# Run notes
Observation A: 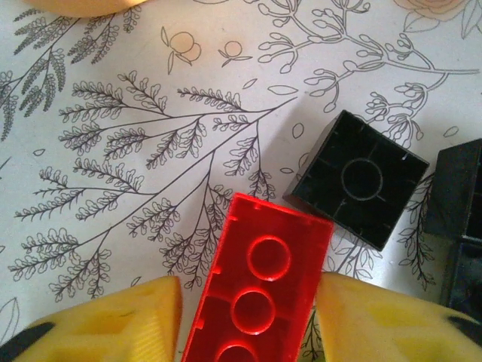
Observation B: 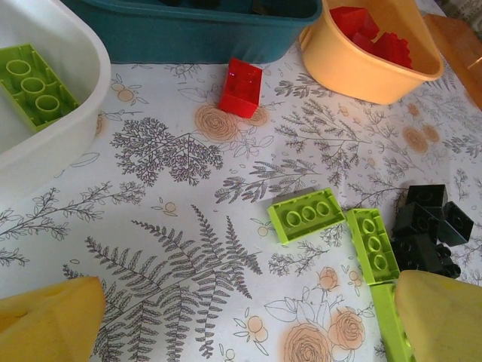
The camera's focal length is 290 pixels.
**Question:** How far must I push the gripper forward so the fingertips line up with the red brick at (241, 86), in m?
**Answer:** 0.203 m

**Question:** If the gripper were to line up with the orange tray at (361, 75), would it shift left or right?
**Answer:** Right

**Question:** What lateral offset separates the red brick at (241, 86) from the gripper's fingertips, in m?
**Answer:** Left 0.005 m

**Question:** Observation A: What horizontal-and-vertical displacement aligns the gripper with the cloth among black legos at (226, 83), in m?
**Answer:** Left 0.009 m; up 0.056 m

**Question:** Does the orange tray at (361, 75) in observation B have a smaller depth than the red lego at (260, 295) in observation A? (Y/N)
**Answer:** N

